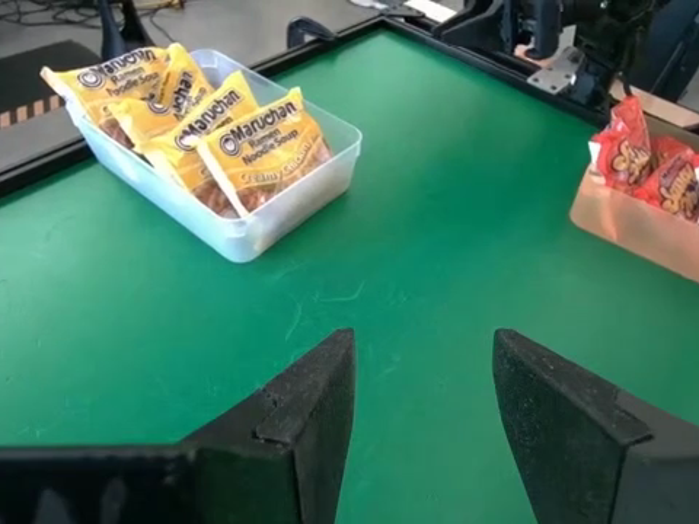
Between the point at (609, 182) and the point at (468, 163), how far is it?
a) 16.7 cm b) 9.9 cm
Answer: a
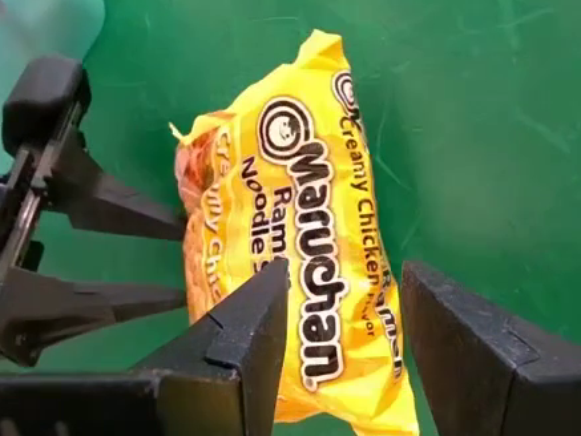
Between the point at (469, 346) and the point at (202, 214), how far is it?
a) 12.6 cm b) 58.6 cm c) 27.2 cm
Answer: a
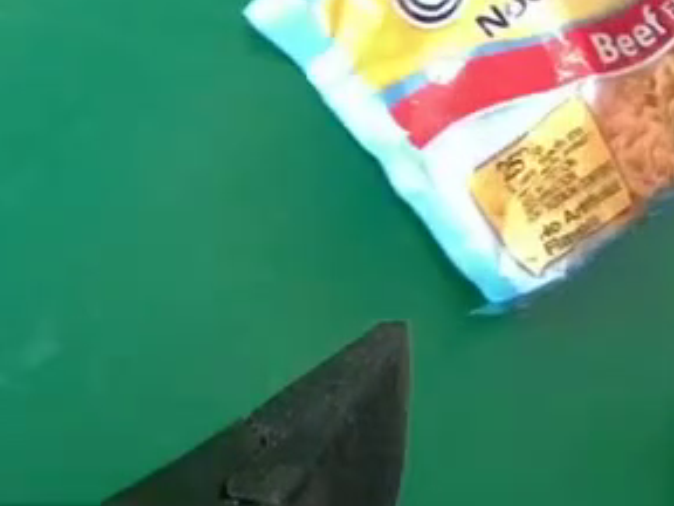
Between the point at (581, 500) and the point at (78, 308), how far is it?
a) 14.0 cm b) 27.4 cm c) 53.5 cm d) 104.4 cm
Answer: a
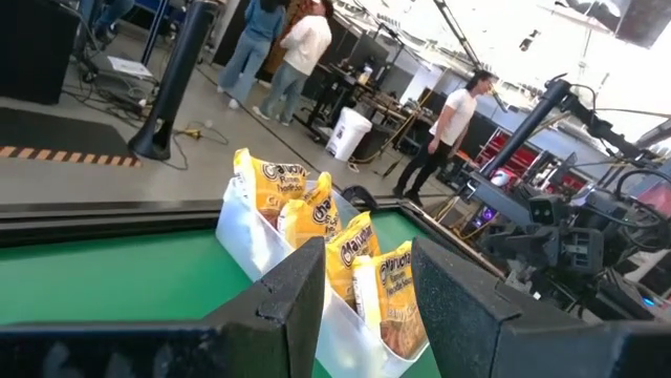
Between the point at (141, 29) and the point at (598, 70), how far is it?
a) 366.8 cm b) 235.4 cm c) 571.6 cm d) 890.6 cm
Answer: c
